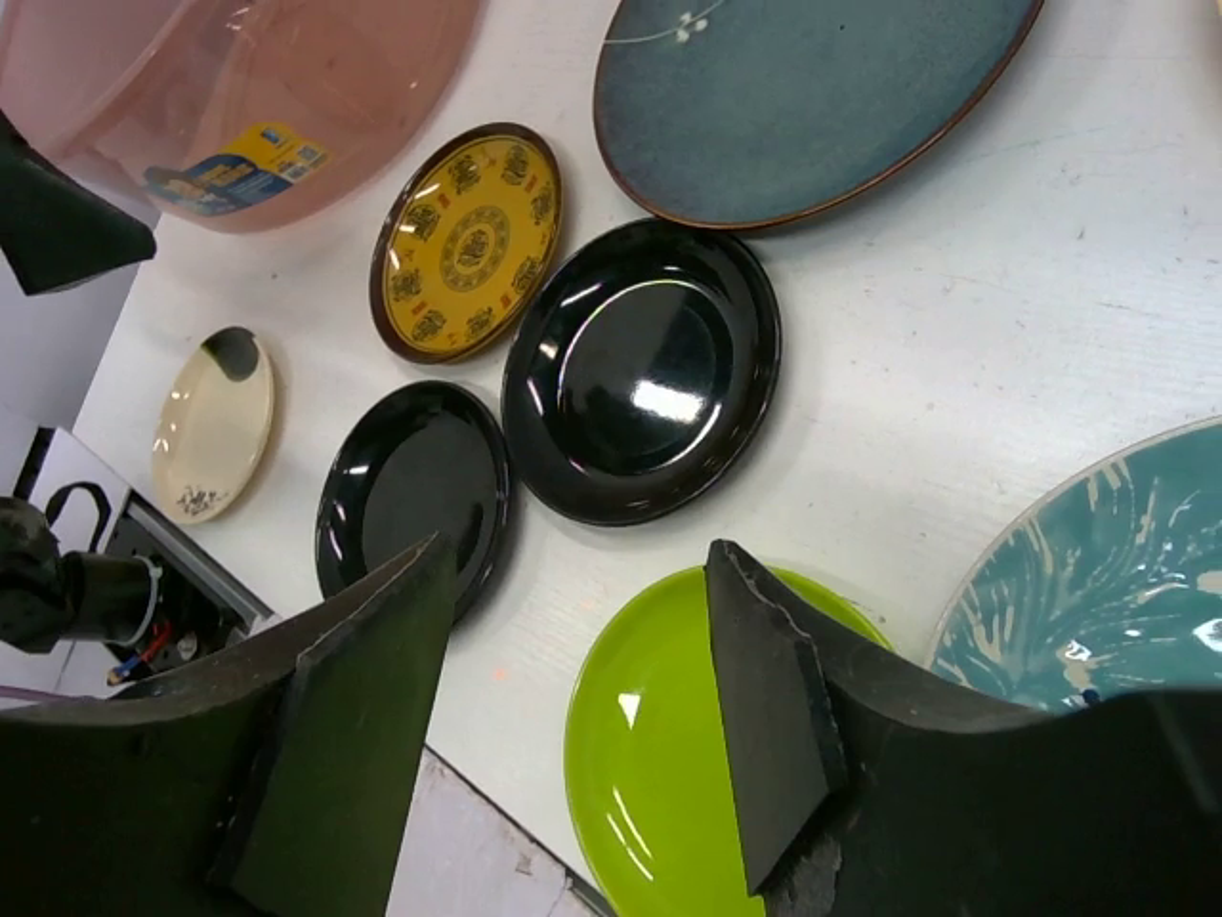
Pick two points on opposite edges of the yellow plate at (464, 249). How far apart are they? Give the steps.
True size ≈ 15.0 cm
Edges: (395, 352), (538, 137)
Apparent size = √((538 − 395)² + (352 − 137)²) = 258 px
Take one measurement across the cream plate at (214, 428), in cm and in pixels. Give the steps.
True size ≈ 15.2 cm
Edges: (173, 521), (253, 335)
Apparent size = √((253 − 173)² + (521 − 335)²) = 202 px
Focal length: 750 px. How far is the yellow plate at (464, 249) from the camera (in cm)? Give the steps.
Distance from the camera = focal length × true size / apparent size = 750 × 15.0 / 258 = 43.6 cm
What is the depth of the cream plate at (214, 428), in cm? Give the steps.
Distance from the camera = focal length × true size / apparent size = 750 × 15.2 / 202 = 56.4 cm
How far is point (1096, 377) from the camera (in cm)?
25.6
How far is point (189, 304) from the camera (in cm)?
65.0
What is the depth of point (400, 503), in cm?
42.6
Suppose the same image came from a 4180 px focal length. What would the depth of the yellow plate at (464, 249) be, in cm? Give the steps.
Distance from the camera = focal length × true size / apparent size = 4180 × 15.0 / 258 = 243.0 cm
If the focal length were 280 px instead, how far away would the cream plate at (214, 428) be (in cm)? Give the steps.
Distance from the camera = focal length × true size / apparent size = 280 × 15.2 / 202 = 21.1 cm
